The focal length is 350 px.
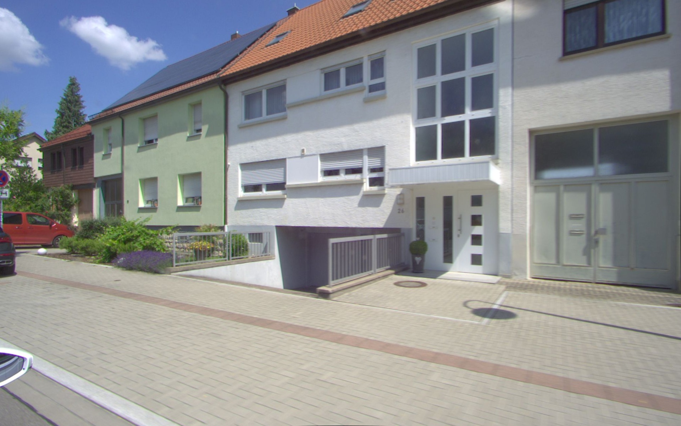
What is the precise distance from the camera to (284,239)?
13.0 m

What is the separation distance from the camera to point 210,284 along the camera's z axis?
7880 mm

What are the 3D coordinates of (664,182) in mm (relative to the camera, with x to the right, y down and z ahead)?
(6642, -729, 7154)

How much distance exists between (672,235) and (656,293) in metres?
1.22

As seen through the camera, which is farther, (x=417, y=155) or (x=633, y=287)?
(x=417, y=155)

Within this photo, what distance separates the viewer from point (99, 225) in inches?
591

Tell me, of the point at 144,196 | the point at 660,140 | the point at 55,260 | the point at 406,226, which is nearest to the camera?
the point at 660,140

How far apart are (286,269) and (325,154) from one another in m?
4.44

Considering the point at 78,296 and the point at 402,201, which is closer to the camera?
the point at 78,296

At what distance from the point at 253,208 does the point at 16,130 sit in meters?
8.60

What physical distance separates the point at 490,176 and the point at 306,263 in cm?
856

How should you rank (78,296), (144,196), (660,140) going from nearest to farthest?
(78,296)
(660,140)
(144,196)

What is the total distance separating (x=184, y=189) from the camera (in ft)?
52.2

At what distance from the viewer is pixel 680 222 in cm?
703

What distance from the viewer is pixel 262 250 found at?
512 inches

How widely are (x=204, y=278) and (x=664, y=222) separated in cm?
1035

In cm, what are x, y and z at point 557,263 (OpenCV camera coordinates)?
(510, 99, 819)

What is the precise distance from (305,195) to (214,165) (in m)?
4.94

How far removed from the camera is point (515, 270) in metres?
8.42

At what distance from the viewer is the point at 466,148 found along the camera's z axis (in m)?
9.04

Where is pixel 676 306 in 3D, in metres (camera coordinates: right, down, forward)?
(5.84, 1.46, 6.06)

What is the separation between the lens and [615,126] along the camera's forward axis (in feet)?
24.8
